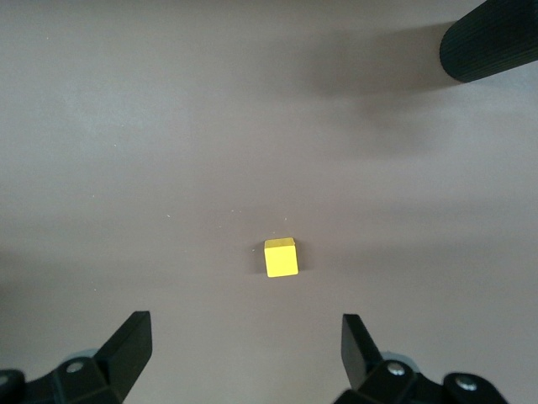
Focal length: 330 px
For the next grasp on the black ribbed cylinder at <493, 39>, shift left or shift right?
right
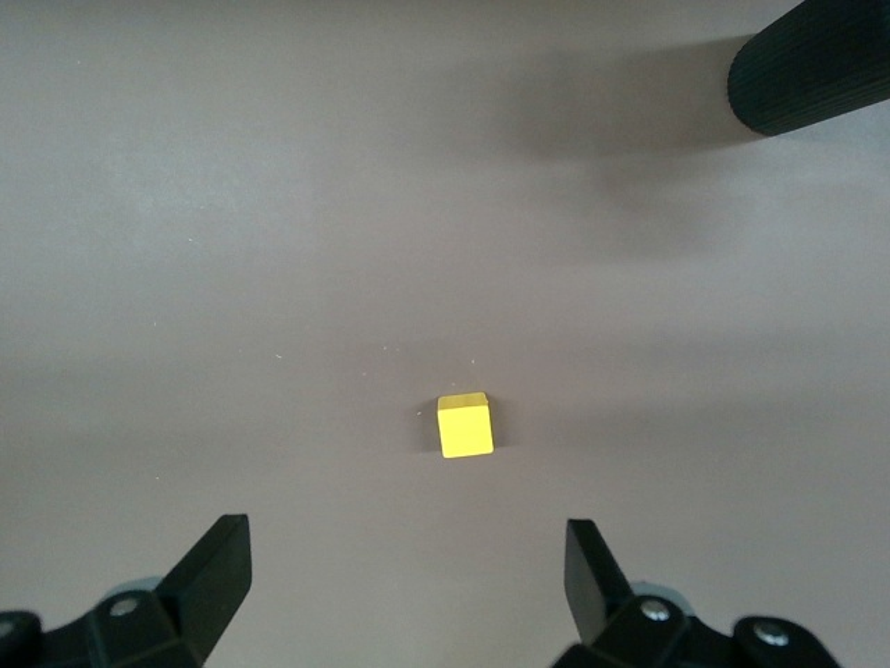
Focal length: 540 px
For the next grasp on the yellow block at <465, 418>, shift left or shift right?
right
